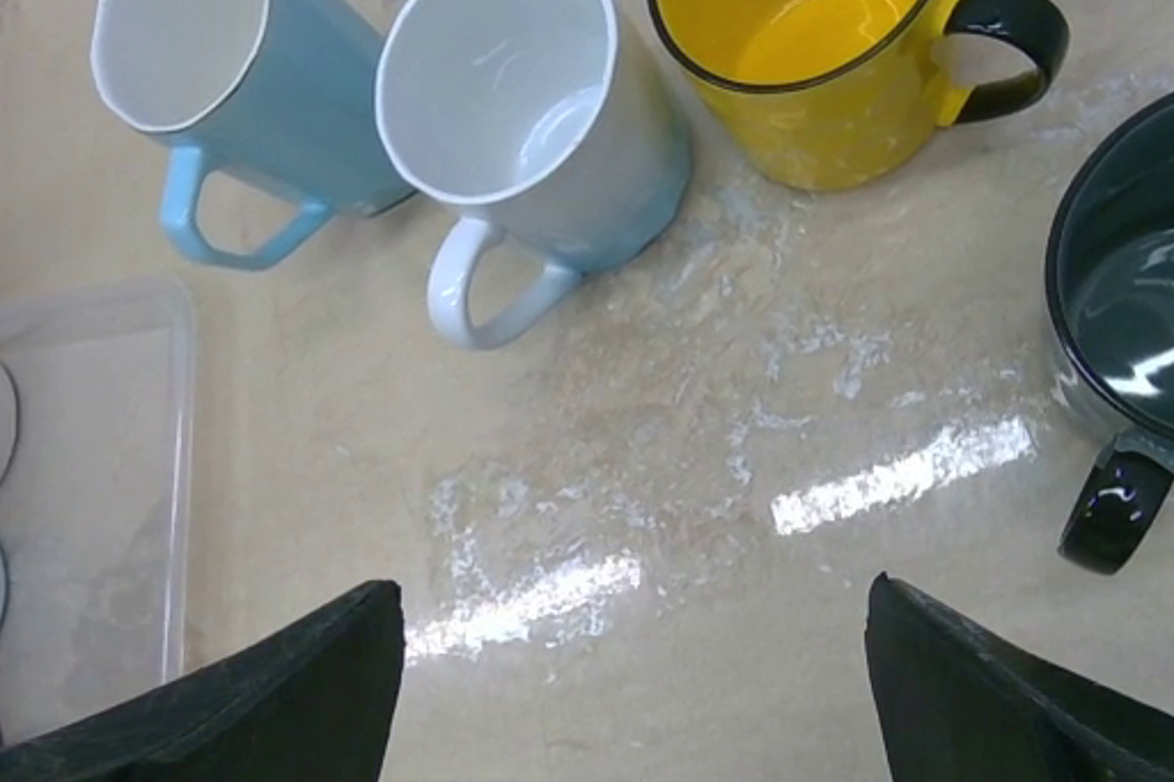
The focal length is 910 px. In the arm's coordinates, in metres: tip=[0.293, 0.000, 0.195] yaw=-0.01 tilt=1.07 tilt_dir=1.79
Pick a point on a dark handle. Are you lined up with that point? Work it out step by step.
Dark handle: at (1122, 496)
Where the gripper would land if it went straight down: (833, 612)
Gap right in the image ~ 0.085 m
Gap up in the image ~ 0.026 m
Image right, in the arm's axes = (cos(yaw), sin(yaw)) = (cos(-0.01), sin(-0.01)) = (1.000, -0.010)
Image up, in the arm's axes = (-sin(yaw), cos(yaw)) = (0.010, 1.000)
Move = gap right * image right + gap up * image up = 0.085 * (1.000, -0.010) + 0.026 * (0.010, 1.000) = (0.085, 0.025) m
New position = tip + move = (0.293, 0.000) + (0.085, 0.025) = (0.378, 0.025) m
Length of the move = sqrt(0.085**2 + 0.025**2) = 0.089 m
Lined up (within 0.02 m)? 0.089 >= 0.02, so no
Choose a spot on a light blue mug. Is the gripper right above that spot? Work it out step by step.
Light blue mug: at (191, 51)
Where the gripper would land if it went straight down: (833, 612)
Gap right in the image ~ -0.212 m
Gap up in the image ~ 0.204 m
Image right, in the arm's axes = (cos(yaw), sin(yaw)) = (cos(-0.01), sin(-0.01)) = (1.000, -0.010)
Image up, in the arm's axes = (-sin(yaw), cos(yaw)) = (0.010, 1.000)
Move = gap right * image right + gap up * image up = -0.212 * (1.000, -0.010) + 0.204 * (0.010, 1.000) = (-0.210, 0.206) m
New position = tip + move = (0.293, 0.000) + (-0.210, 0.206) = (0.083, 0.206) m
Length of the move = sqrt((-0.210)**2 + 0.206**2) = 0.294 m
Lined up (within 0.02 m)? 0.294 >= 0.02, so no
